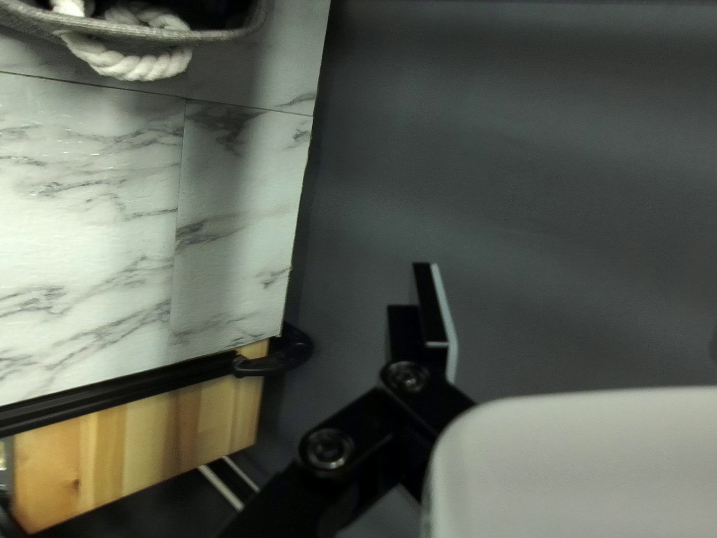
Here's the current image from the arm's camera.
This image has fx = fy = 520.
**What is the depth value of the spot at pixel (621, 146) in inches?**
About 16.3 inches

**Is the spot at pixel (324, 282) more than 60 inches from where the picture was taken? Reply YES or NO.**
NO

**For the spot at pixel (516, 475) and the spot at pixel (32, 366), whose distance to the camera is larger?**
The spot at pixel (32, 366)

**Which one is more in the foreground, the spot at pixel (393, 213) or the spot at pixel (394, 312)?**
The spot at pixel (394, 312)

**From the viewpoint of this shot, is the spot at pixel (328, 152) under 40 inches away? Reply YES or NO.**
YES

